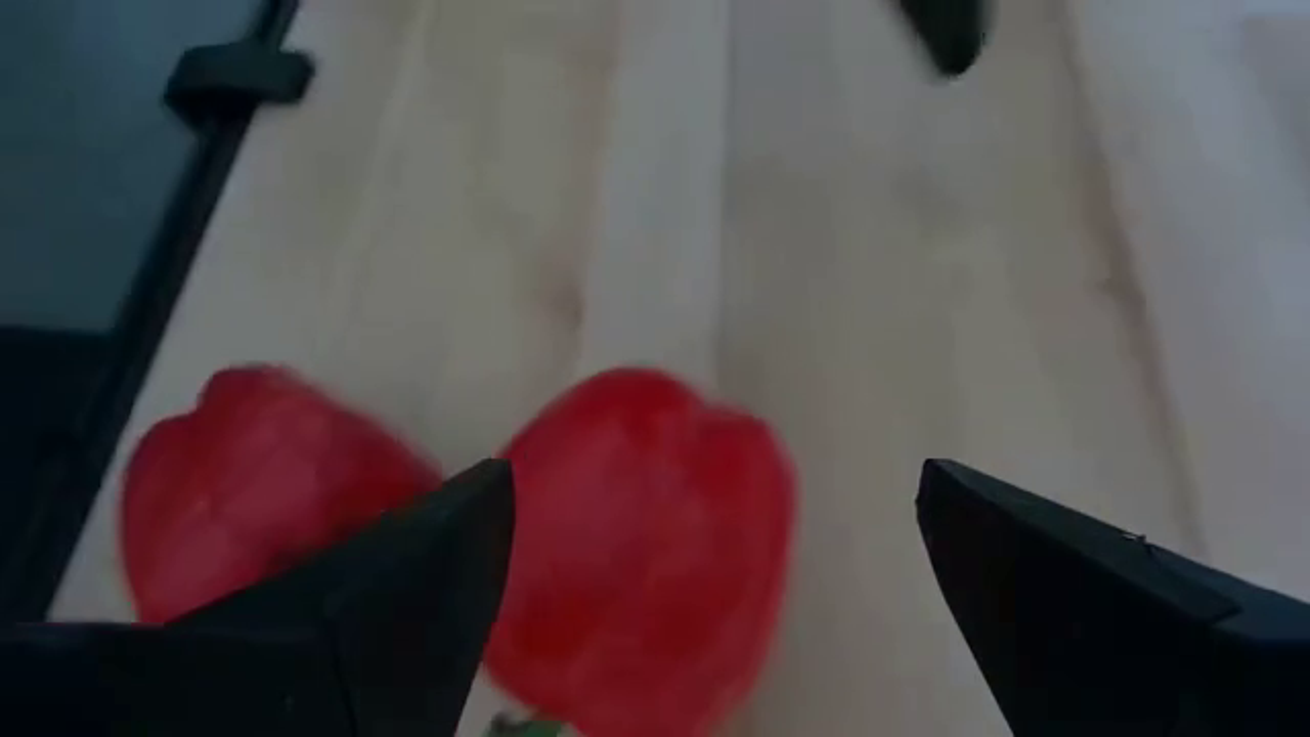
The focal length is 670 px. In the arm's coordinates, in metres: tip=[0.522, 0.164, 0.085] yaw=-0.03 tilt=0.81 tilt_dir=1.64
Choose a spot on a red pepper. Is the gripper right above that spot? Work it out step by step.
Red pepper: pixel (267, 471)
Going straight down, the gripper lands at: (724, 523)
Offset right in the image ~ -0.096 m
Offset up in the image ~ 0.010 m
Image right, in the arm's axes = (cos(yaw), sin(yaw)) = (cos(-0.03), sin(-0.03)) = (1.000, -0.030)
Image up, in the arm's axes = (-sin(yaw), cos(yaw)) = (0.030, 1.000)
Move = offset right * image right + offset up * image up = -0.096 * (1.000, -0.030) + 0.010 * (0.030, 1.000) = (-0.096, 0.013) m
Goal = tip + move = (0.522, 0.164) + (-0.096, 0.013) = (0.426, 0.177) m
Distance to move = sqrt((-0.096)**2 + 0.013**2) = 0.097 m
Lined up (within 0.02 m)? 0.097 >= 0.02, so no
